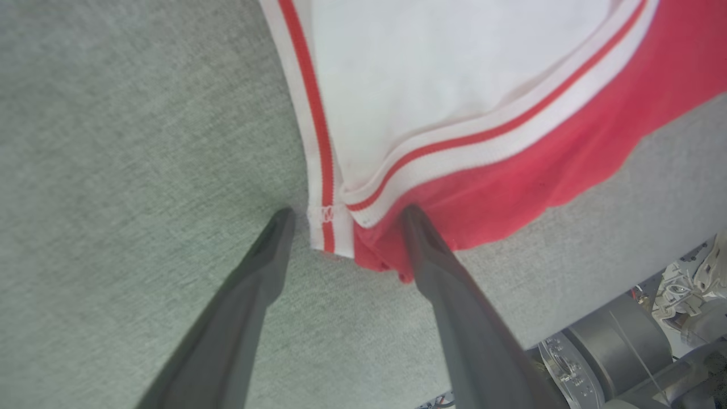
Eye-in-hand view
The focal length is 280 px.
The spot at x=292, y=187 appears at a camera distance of 9 centimetres.
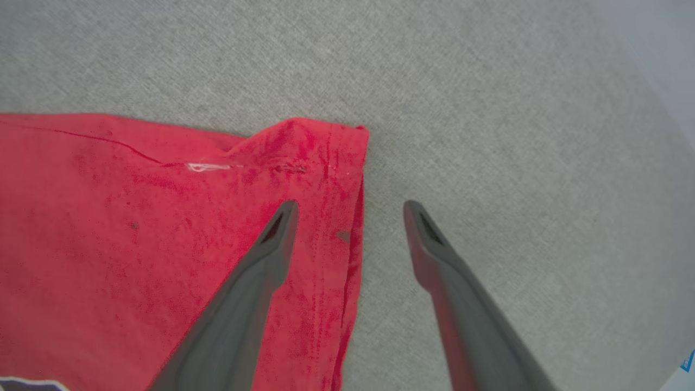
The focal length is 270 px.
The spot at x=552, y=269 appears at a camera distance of 18 centimetres.
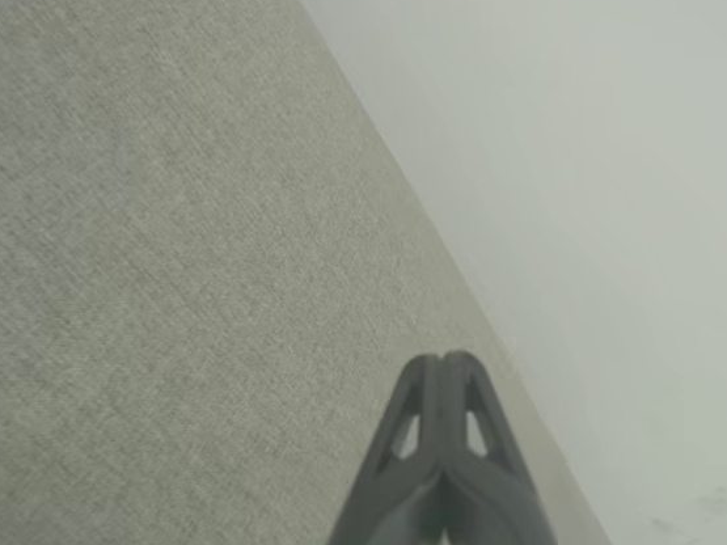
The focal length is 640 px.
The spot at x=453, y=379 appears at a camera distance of 10 centimetres.
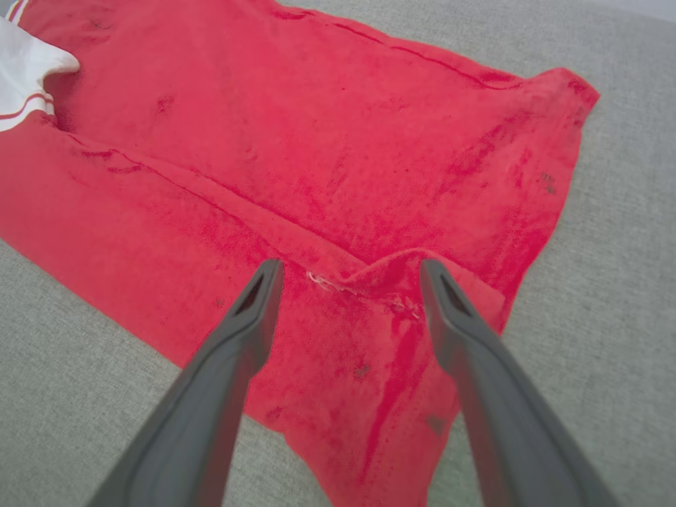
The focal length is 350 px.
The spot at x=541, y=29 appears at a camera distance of 23 centimetres.
